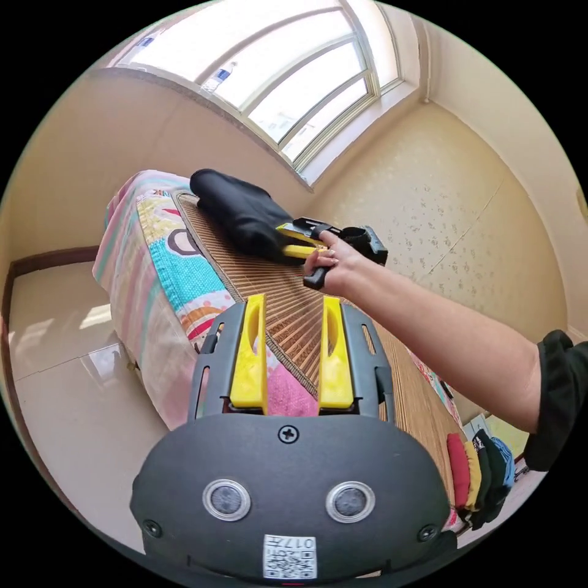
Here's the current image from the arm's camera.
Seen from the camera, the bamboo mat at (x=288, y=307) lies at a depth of 336 millimetres.
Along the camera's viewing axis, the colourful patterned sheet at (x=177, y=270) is 205 millimetres out.
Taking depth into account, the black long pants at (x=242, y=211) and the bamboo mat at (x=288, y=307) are 209 millimetres apart.
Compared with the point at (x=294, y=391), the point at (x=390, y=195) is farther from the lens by 1338 millimetres.
